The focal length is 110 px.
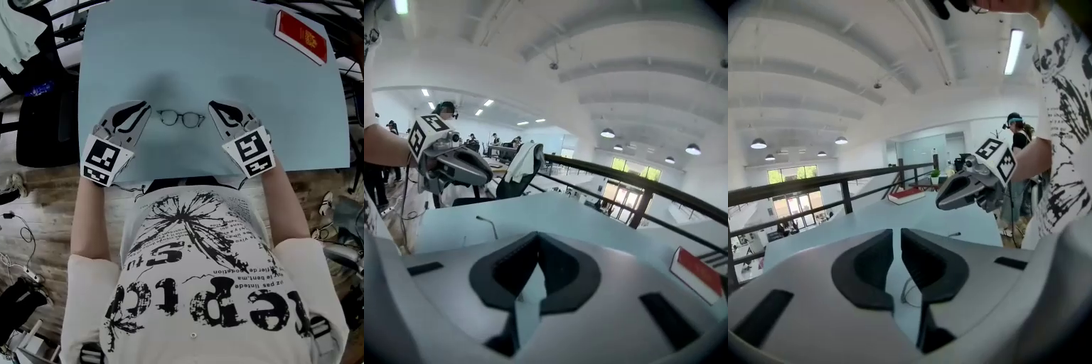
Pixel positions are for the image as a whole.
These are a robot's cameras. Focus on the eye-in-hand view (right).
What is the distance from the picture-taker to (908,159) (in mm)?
5920

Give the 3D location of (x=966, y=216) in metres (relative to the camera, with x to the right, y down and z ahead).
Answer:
(0.298, 0.180, 0.526)

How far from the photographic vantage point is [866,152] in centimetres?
503.5

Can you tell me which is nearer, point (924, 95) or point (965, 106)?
point (965, 106)

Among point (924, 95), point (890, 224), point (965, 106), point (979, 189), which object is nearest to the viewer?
point (979, 189)

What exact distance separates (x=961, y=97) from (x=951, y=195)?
4.17 m

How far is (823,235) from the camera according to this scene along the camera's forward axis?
0.39 metres

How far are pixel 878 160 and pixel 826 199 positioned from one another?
3535 mm

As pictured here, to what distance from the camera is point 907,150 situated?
5.86m

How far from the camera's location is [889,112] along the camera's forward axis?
4.14 metres

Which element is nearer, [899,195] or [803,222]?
[899,195]

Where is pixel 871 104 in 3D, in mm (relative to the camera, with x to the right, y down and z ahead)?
(-1602, -3461, 3881)

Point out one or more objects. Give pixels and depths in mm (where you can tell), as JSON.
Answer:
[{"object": "printed shirt", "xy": [1075, 143]}, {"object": "dark railing", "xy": [813, 186], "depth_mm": 579}, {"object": "glasses", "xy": [955, 234]}, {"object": "red book", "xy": [908, 194], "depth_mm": 887}]

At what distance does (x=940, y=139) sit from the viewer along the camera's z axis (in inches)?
206.94

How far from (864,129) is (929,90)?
11.577 ft

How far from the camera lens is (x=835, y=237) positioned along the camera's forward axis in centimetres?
39.3

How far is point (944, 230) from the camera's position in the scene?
0.44 metres

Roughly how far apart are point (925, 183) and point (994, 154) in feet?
4.89
